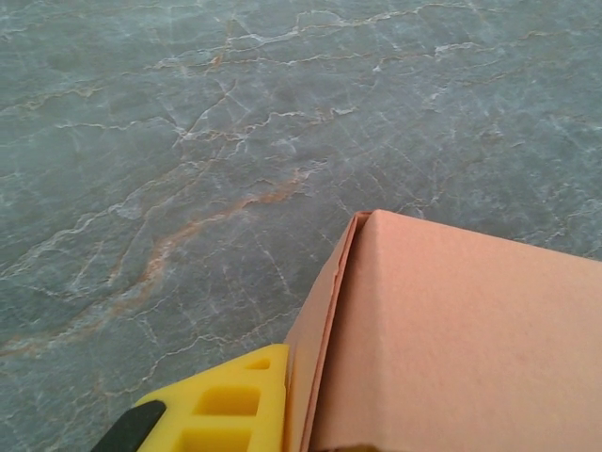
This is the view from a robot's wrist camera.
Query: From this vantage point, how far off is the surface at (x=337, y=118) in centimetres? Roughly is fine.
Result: Close to 20 centimeters.
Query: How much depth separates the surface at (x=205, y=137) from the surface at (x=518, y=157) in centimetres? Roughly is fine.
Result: The gap is 3 centimeters.
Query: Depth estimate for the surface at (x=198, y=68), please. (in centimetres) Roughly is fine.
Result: About 20 centimeters.
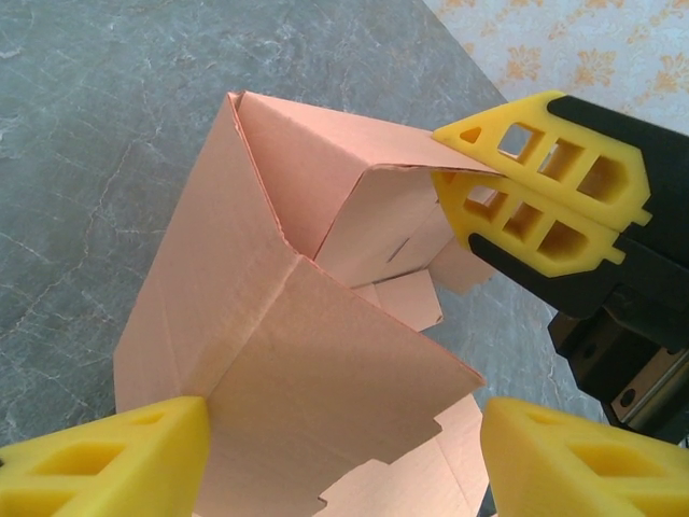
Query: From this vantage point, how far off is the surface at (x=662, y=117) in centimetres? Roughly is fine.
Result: Close to 55 centimeters.
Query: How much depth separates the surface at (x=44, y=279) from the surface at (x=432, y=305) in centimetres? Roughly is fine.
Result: The gap is 11 centimeters.
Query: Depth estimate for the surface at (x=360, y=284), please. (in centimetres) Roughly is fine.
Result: About 23 centimeters.
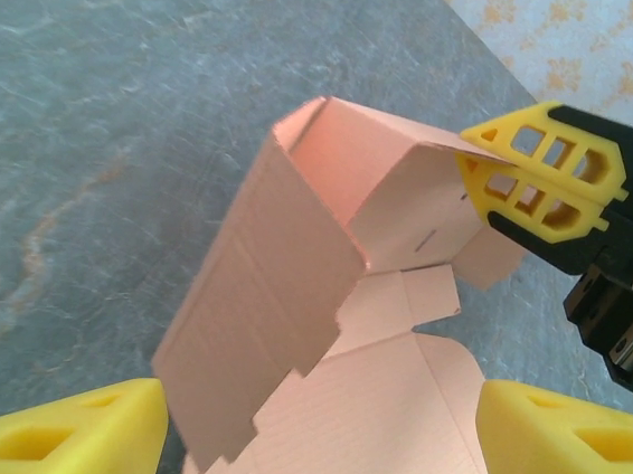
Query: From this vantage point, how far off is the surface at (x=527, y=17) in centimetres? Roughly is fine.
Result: Close to 64 centimeters.
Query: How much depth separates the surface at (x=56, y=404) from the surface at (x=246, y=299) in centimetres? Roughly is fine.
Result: The gap is 5 centimeters.
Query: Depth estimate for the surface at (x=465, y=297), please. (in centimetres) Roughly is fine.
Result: About 33 centimeters.
